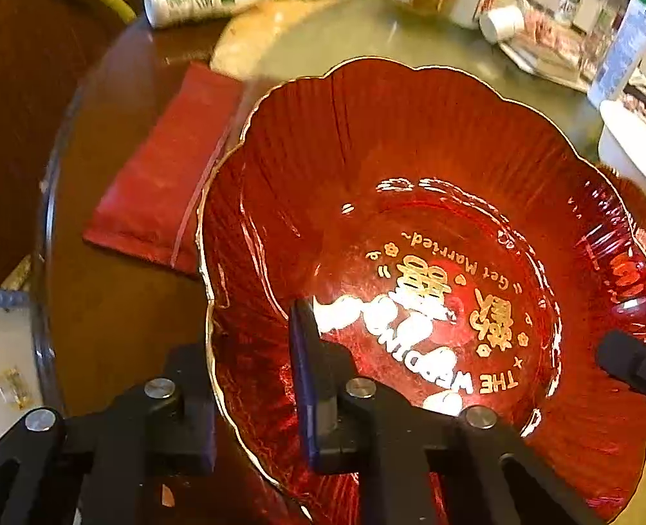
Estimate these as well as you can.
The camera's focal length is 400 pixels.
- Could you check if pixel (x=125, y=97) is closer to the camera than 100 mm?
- No.
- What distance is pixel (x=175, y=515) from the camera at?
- Around 145 mm.
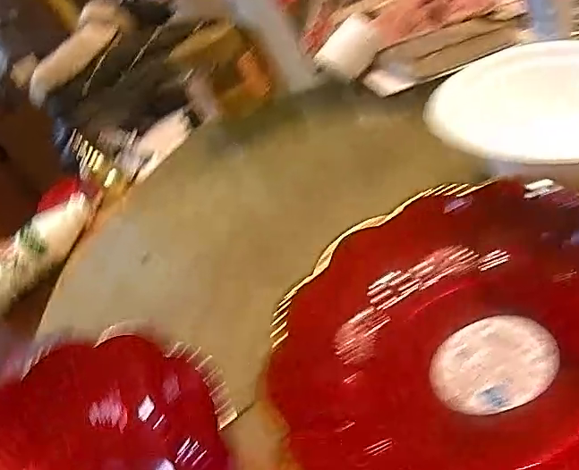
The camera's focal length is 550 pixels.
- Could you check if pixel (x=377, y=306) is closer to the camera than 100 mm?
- No.
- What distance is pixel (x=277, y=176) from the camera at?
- Around 439 mm.
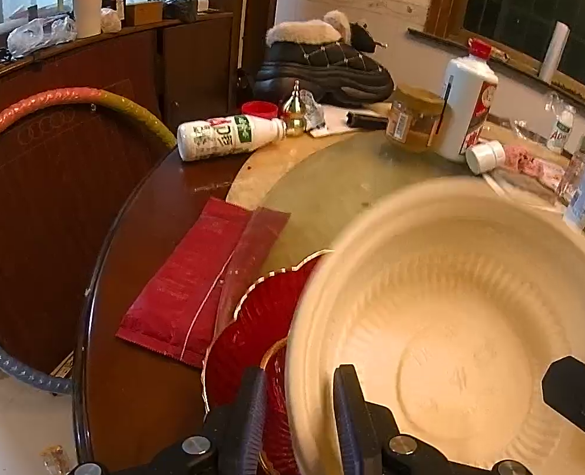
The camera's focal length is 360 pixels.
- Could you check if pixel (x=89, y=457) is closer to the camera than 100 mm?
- No.
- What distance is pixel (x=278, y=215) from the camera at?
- Around 356 mm.
